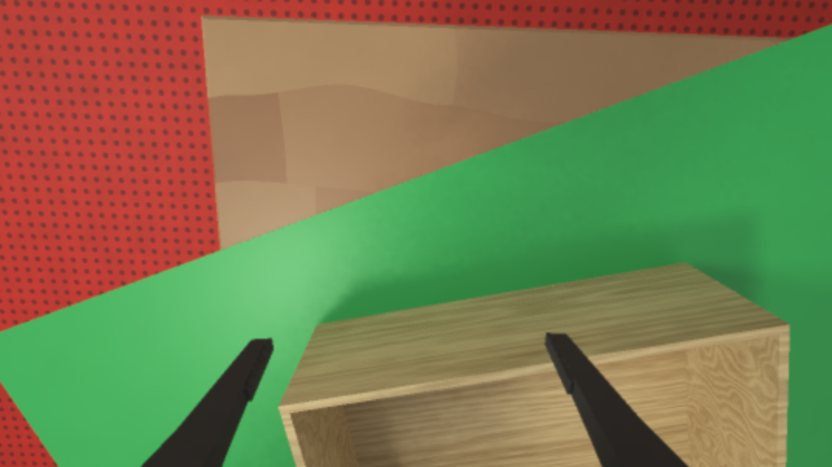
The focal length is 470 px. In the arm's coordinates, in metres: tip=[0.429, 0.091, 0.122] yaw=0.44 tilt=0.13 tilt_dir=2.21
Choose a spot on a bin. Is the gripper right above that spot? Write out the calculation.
Bin: pixel (529, 424)
Going straight down, the gripper lands at: (414, 224)
Gap right in the image ~ 0.075 m
Gap up in the image ~ -0.137 m
Image right, in the arm's axes = (cos(yaw), sin(yaw)) = (cos(0.44), sin(0.44)) = (0.905, 0.426)
Image up, in the arm's axes = (-sin(yaw), cos(yaw)) = (-0.426, 0.905)
Move = gap right * image right + gap up * image up = 0.075 * (0.905, 0.426) + (-0.137) * (-0.426, 0.905) = (0.126, -0.092) m
New position = tip + move = (0.429, 0.091) + (0.126, -0.092) = (0.555, -0.001) m
Length of the move = sqrt(0.126**2 + (-0.092)**2) = 0.156 m
Lined up (within 0.02 m)? 0.156 >= 0.02, so no
